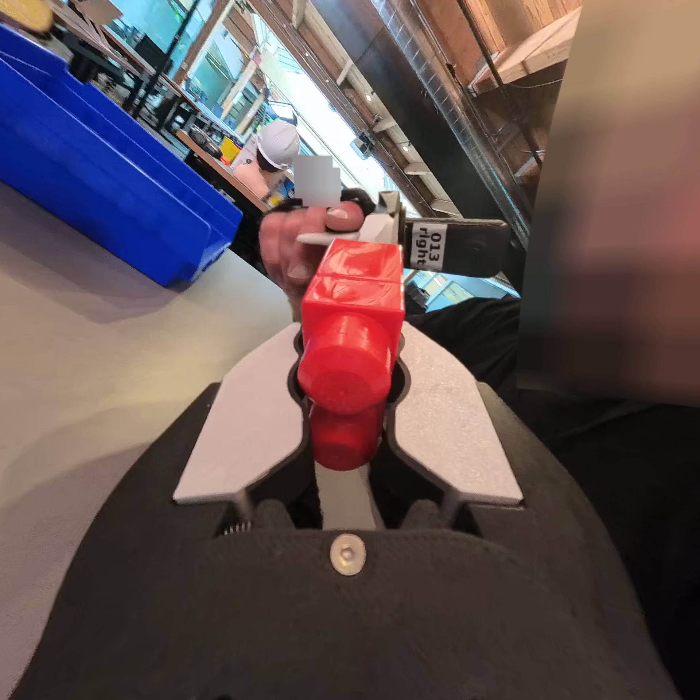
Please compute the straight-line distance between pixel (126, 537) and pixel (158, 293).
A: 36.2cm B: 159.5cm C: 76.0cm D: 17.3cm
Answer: A
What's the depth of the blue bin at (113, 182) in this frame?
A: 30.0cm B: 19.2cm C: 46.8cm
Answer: A
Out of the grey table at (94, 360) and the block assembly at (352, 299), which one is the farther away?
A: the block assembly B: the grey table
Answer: B
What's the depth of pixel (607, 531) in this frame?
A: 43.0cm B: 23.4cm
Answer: B
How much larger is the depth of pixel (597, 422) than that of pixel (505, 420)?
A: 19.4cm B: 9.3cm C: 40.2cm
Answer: A
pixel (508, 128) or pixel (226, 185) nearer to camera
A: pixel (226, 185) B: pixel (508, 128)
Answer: A
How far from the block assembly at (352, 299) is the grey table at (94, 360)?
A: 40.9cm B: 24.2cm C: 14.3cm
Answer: B
